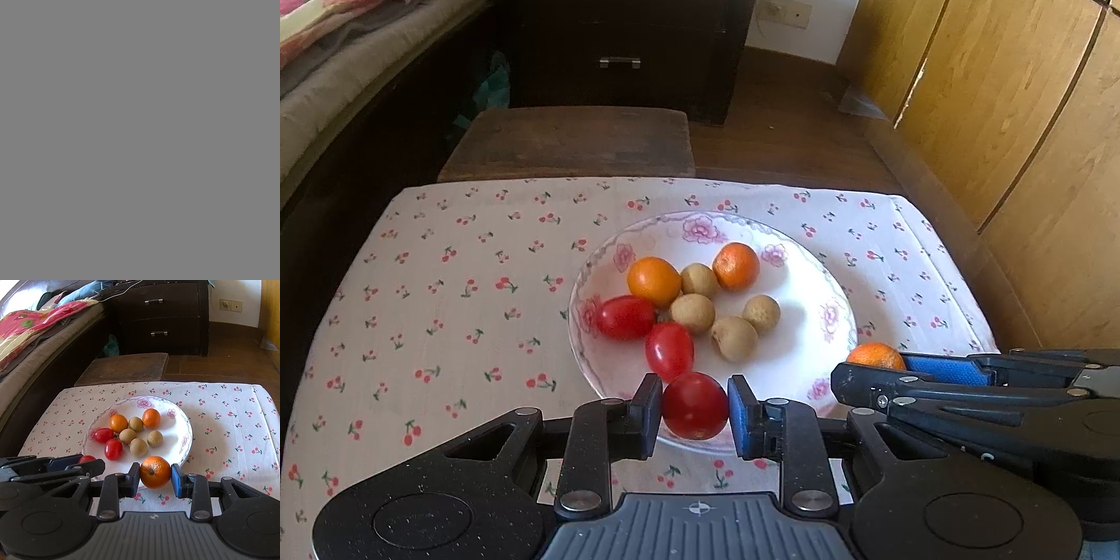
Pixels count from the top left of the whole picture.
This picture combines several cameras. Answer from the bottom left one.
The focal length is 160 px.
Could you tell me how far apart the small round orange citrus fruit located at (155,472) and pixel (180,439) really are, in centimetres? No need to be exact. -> It's about 13 centimetres.
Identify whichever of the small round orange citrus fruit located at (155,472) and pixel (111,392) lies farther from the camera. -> I think pixel (111,392).
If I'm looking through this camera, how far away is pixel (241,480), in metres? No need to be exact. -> It's roughly 0.19 metres from the lens.
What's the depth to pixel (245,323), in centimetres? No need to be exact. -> Somewhere near 87 centimetres.
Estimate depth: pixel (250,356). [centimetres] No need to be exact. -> 80 centimetres.
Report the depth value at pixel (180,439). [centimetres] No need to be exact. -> Close to 25 centimetres.
